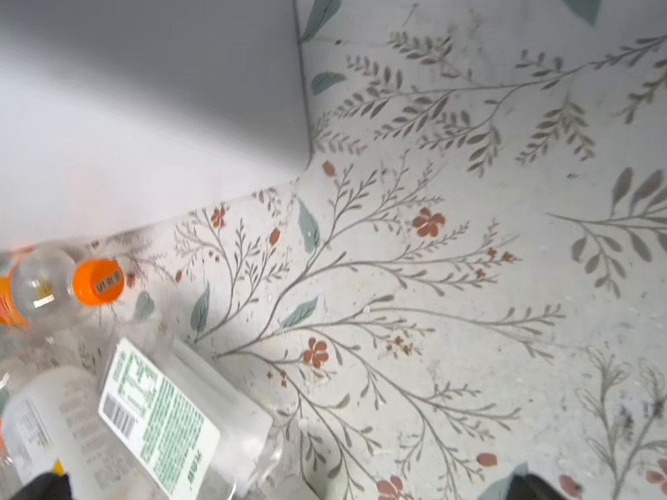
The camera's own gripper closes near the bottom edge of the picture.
can u tell if the white label at column 153, row 416 is left or right of gripper
Answer in a sentence. In the photo, the white label at column 153, row 416 is found to the left of the gripper.
How much further along its pointing direction must the tool tip go to reach the level of the white label at column 153, row 416 in mm? Roughly is fine. Answer in a sentence. The white label at column 153, row 416 lies ahead of the gripper tips, along the gripper axis, by 131 mm.
